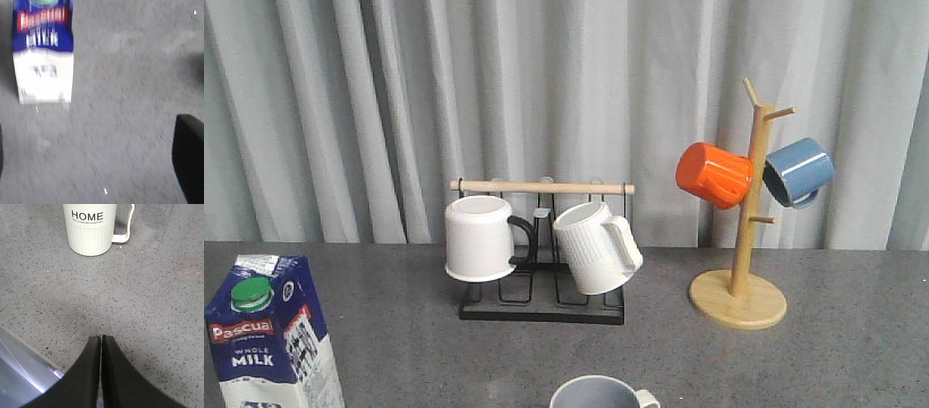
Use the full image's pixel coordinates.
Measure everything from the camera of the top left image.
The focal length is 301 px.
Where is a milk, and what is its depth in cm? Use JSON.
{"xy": [42, 36], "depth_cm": 33.8}
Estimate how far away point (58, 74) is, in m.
0.390
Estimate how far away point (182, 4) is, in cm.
61.1
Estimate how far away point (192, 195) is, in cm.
9.7
